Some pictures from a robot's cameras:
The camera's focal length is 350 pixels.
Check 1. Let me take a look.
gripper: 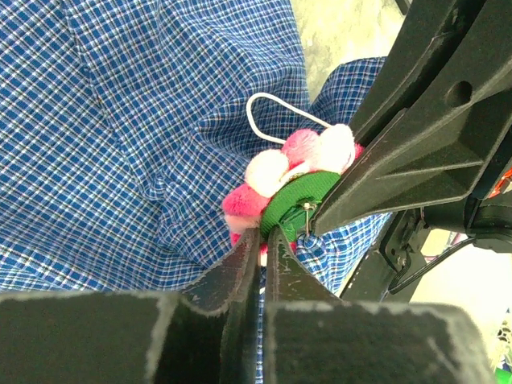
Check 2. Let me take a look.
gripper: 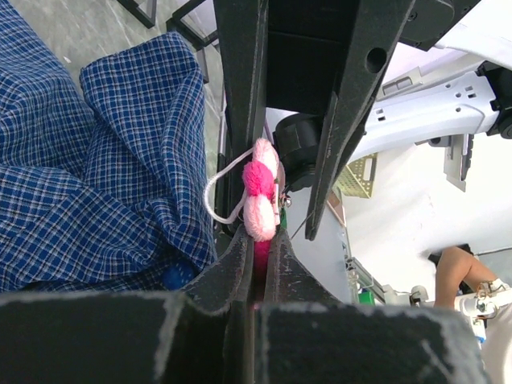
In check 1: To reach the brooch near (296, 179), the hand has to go right.
